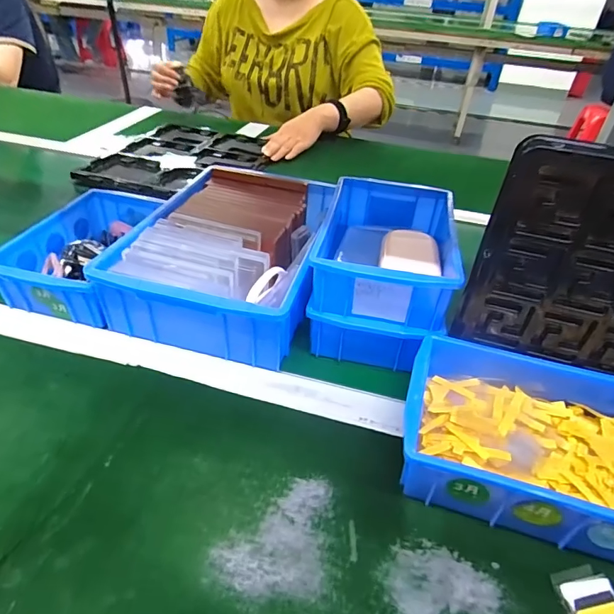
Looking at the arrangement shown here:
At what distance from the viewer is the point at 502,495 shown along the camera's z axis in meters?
0.300

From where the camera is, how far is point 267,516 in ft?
1.066

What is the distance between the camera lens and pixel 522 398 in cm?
37.7

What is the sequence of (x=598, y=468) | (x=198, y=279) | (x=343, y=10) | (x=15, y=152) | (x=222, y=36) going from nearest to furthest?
1. (x=598, y=468)
2. (x=198, y=279)
3. (x=343, y=10)
4. (x=222, y=36)
5. (x=15, y=152)

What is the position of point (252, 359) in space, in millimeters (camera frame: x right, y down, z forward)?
(-53, 51, 429)

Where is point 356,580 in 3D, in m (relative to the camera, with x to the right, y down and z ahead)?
(0.033, 0.182, 0.295)

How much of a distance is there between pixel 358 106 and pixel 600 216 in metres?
0.755

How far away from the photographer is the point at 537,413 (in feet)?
1.215

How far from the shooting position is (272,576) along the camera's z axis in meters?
0.294

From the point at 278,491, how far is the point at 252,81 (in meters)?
1.015

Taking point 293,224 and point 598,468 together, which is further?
point 293,224

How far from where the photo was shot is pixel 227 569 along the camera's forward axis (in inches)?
11.63

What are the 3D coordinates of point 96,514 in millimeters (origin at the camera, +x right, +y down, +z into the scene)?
(-151, 149, 317)

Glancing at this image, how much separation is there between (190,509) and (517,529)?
0.239m

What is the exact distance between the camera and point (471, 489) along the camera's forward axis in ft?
1.015

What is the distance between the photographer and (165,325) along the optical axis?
0.437 meters

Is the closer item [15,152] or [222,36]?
[222,36]

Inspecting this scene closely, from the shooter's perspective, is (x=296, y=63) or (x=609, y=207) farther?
(x=296, y=63)

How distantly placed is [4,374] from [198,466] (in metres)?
0.221

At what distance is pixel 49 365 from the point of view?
431 millimetres

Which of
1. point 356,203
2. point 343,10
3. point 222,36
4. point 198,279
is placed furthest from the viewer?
point 222,36

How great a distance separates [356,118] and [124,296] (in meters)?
0.721

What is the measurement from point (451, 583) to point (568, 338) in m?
0.207
